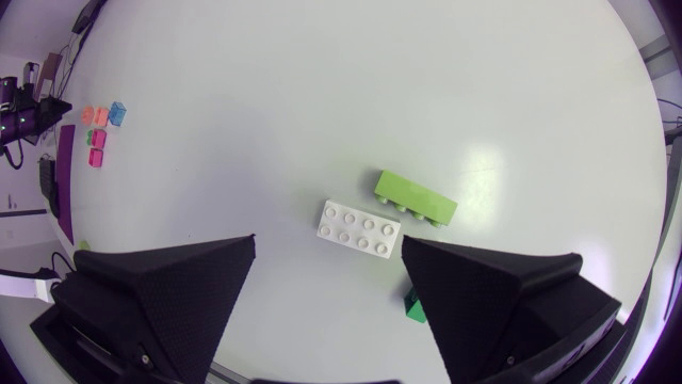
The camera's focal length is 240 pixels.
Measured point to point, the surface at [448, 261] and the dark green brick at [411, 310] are 122 mm apart.
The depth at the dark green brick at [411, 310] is 169 mm.
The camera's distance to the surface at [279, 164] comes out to 223 mm.
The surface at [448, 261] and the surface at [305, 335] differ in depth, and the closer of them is the surface at [448, 261].
